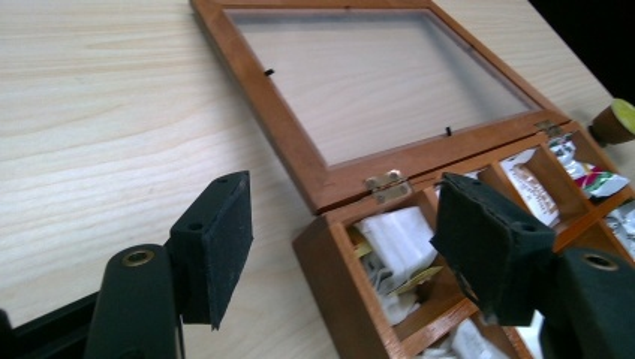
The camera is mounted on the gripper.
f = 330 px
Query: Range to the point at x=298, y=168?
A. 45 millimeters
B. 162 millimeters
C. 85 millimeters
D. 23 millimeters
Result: B
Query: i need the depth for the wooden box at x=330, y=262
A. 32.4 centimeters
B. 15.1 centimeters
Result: B
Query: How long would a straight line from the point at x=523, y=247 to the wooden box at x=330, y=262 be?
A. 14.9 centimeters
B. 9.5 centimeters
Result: B
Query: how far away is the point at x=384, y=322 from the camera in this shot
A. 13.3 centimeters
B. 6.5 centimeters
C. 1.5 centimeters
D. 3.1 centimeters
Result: A
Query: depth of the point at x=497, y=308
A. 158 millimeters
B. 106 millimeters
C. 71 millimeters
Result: C
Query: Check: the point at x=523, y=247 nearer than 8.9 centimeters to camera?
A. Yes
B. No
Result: A
